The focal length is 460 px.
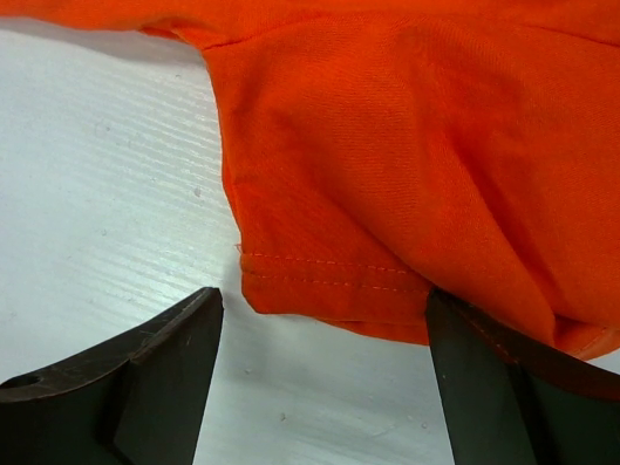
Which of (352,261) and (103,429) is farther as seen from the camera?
(352,261)

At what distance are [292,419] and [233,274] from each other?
0.183ft

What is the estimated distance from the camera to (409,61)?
0.132 meters

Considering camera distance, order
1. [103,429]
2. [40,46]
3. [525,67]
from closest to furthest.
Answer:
[103,429] < [525,67] < [40,46]

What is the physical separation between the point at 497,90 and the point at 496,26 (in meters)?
0.019

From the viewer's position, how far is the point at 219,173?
0.154 meters

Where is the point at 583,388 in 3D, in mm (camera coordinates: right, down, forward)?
(40, 23, 66)

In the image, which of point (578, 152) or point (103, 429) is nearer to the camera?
point (103, 429)

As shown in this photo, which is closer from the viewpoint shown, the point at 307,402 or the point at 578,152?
the point at 578,152

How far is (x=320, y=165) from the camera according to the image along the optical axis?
13.8cm

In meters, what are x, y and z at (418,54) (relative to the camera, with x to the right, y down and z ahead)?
(0.031, -0.051, 0.132)

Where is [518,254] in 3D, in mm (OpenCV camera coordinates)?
(63, 7, 137)

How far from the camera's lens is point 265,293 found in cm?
14.9

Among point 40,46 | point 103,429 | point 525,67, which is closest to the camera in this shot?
point 103,429

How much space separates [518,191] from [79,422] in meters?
0.123

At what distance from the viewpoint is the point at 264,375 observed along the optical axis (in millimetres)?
162

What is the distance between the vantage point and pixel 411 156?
131 mm

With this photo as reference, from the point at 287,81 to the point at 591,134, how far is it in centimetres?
9.0

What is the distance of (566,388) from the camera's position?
6.5 centimetres

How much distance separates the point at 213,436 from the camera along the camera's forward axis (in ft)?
0.547

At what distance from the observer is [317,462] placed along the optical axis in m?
0.164

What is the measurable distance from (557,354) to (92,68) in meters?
0.157

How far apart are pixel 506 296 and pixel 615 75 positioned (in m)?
0.073
